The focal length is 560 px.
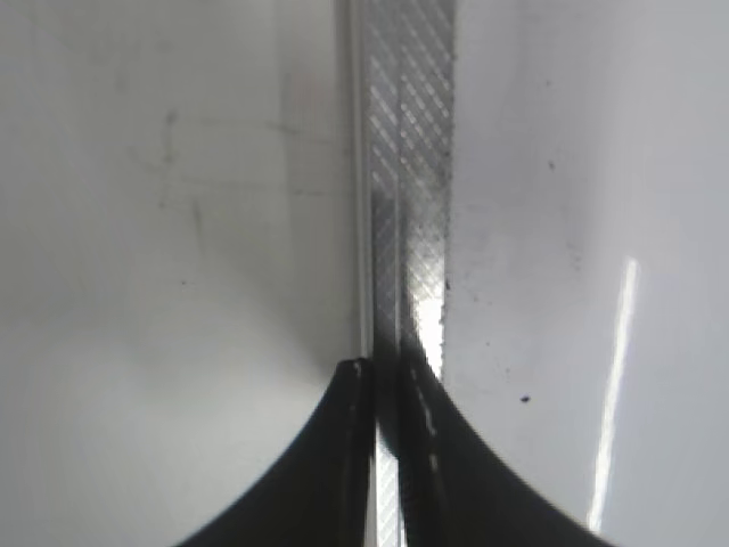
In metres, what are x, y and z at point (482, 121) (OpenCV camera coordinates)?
(0.023, -0.026, 0.110)

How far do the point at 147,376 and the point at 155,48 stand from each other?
0.066 metres

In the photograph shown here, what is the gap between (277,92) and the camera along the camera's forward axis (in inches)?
4.13

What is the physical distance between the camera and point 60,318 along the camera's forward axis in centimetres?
11.2

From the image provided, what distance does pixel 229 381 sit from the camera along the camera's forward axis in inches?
4.84

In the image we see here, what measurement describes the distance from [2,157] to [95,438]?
61 mm

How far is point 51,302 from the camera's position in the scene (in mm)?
111

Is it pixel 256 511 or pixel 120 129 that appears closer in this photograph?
pixel 256 511

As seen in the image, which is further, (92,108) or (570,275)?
(570,275)

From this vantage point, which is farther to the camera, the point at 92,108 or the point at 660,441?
the point at 660,441

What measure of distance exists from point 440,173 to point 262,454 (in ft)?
0.248

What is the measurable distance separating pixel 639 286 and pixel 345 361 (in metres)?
0.068

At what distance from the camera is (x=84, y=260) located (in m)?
0.109

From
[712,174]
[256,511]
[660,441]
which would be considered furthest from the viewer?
[660,441]

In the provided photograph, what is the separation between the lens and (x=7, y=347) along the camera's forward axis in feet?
0.369

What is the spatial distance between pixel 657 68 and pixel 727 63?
1.5 centimetres

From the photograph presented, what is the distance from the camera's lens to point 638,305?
0.425 feet

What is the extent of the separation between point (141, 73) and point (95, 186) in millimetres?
23

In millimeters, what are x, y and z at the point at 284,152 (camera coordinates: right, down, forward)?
(-16, -20, 109)

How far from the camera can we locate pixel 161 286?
11.3cm

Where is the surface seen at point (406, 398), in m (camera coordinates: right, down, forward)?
(0.007, 0.025, 0.099)

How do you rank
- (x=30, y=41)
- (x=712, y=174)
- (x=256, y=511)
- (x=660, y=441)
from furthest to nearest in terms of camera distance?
(x=660, y=441)
(x=712, y=174)
(x=30, y=41)
(x=256, y=511)

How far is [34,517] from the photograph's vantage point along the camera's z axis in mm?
126
